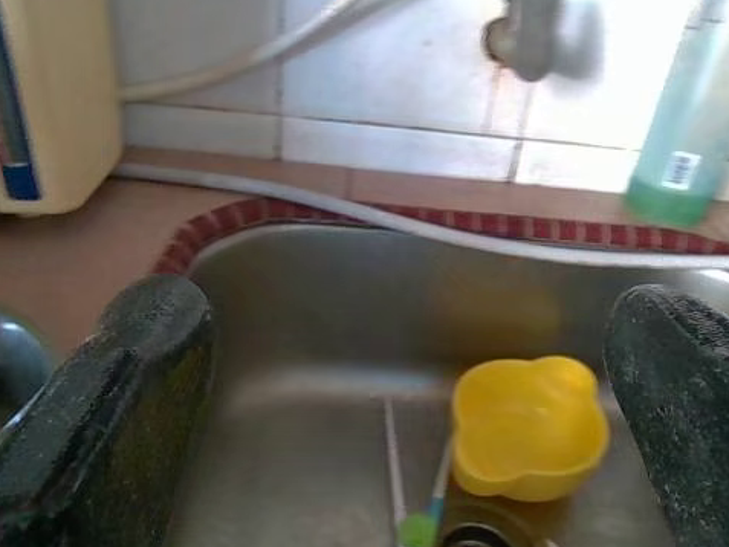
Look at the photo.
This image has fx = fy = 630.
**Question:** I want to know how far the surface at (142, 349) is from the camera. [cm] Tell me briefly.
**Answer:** 7.6 centimetres.

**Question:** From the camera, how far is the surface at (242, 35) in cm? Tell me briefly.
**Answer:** The camera is 45.3 centimetres from the surface at (242, 35).

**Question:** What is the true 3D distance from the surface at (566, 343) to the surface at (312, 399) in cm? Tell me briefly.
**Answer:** It's about 20.3 centimetres.

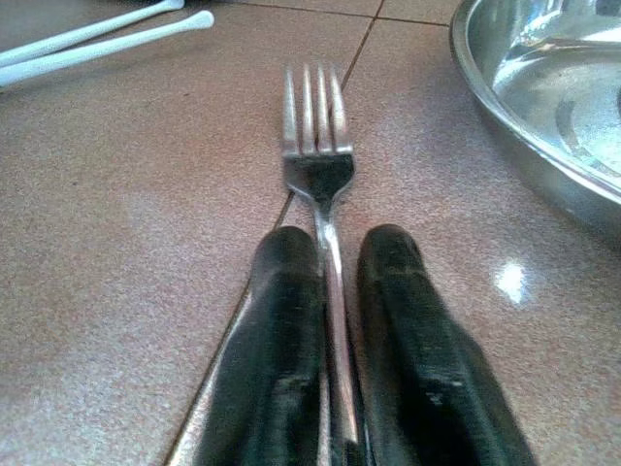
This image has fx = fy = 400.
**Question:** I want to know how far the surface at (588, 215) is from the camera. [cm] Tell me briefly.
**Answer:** 9.8 centimetres.

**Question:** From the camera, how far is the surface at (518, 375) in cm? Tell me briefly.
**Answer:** The camera is 9.0 centimetres from the surface at (518, 375).

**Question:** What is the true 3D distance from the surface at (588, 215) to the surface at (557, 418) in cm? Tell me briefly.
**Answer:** It's about 5.0 centimetres.

